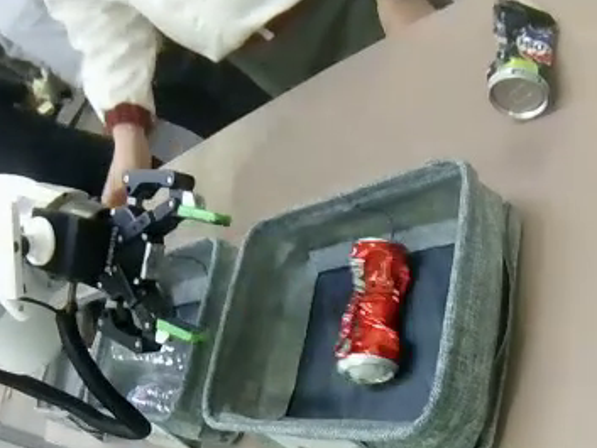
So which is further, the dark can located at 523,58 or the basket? The dark can.
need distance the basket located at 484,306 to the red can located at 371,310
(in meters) ~0.119 metres.
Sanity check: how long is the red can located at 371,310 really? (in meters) ~0.126 metres.
